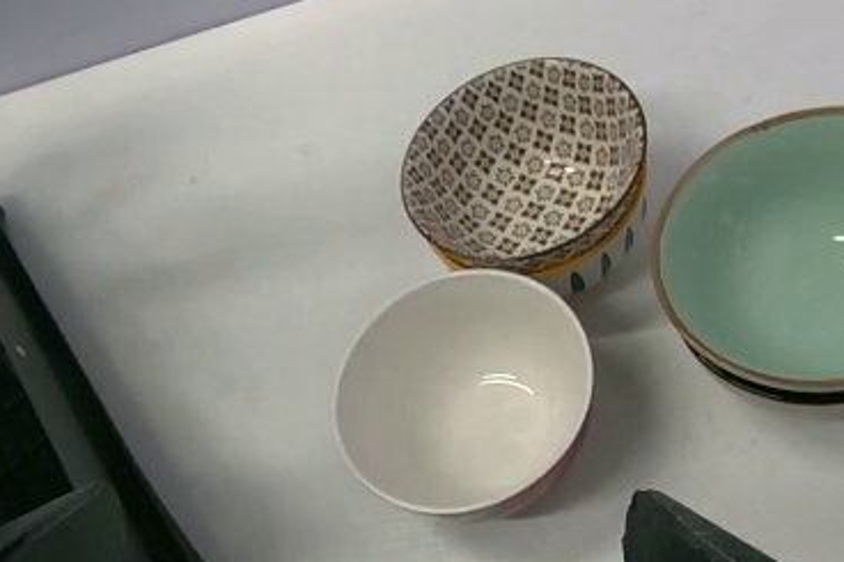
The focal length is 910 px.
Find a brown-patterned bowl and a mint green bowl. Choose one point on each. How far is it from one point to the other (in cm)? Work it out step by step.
Brown-patterned bowl: pixel (526, 168), depth ≈ 47.2 cm
Mint green bowl: pixel (831, 244), depth ≈ 36.3 cm
Offset in the image plane ≈ 12.3 cm
Depth offset = 47.2 − 36.3 = 10.9 cm
Distance = √(offset in the image plane² + depth offset²) = √(12.3² + 10.9²) = 16.4 cm
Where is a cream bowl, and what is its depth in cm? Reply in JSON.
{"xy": [464, 391], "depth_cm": 43.9}
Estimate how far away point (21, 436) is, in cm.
52.1
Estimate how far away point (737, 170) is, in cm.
36.6
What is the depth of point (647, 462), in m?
0.406
